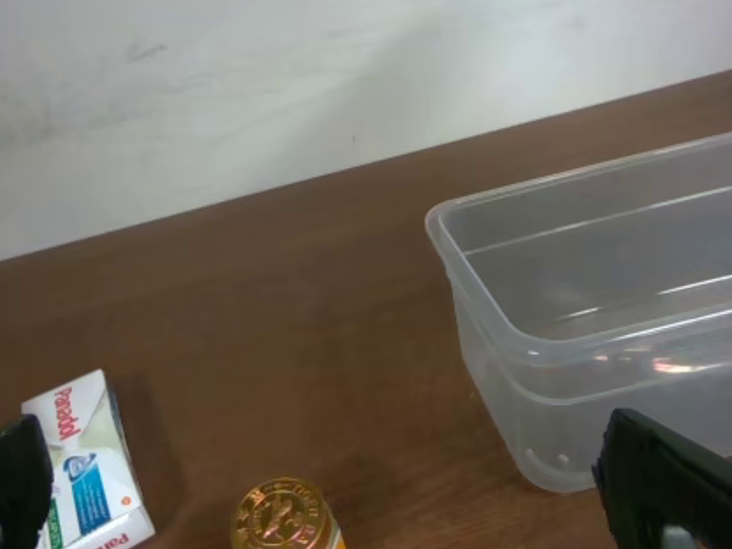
the gold-capped jar in-plane fingertip correction (centimetres; use signs: + is right and down) ... (-1.7, +12.2)
side shift to align with the white Panadol box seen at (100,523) (centimetres; count right as positive) ... -10.7
approach-axis distance from the gripper tips to the white Panadol box (centimetres) ... 10.9
forward distance from the gripper tips along the approach axis to the gold-capped jar (centimetres) ... 7.8
